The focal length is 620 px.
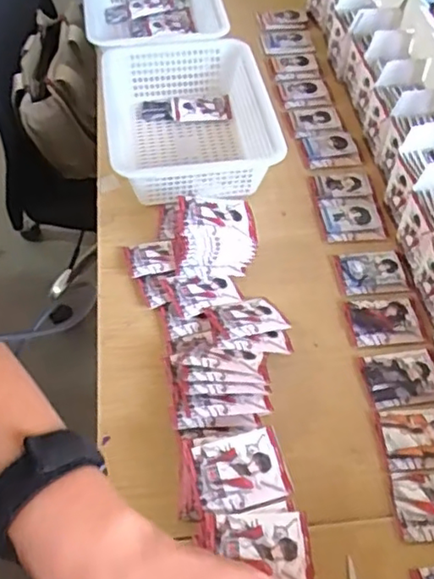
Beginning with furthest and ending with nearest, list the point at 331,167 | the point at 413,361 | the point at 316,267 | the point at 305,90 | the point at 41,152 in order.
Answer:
the point at 41,152, the point at 305,90, the point at 331,167, the point at 316,267, the point at 413,361

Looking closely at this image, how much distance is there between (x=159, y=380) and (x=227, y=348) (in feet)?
0.320

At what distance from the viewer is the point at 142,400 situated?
0.775m

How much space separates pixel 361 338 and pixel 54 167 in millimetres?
870

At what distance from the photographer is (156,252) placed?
0.905m

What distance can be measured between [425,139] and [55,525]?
81.6 cm

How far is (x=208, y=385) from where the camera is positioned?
28.55 inches

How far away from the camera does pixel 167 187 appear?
94.1cm

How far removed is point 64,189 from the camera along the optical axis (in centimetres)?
143.6

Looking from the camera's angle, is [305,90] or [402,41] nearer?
[402,41]

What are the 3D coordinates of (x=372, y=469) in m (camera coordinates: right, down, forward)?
(0.181, 0.209, 0.729)

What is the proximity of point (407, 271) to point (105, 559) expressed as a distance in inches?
28.59

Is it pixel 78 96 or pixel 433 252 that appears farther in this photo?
pixel 78 96

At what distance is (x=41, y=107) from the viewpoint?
130.8cm

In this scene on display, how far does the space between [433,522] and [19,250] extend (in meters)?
1.501

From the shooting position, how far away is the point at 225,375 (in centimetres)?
73.3

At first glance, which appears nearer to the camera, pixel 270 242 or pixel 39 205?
pixel 270 242

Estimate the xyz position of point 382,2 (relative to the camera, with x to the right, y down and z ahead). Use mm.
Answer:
(320, -557, 1193)

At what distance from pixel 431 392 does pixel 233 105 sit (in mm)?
639

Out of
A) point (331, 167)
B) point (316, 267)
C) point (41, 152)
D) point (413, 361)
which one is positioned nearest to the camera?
point (413, 361)

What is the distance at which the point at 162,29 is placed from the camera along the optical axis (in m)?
1.313

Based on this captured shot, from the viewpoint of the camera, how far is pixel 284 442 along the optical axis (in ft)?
2.441

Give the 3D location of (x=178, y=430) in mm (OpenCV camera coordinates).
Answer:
(-46, 161, 713)
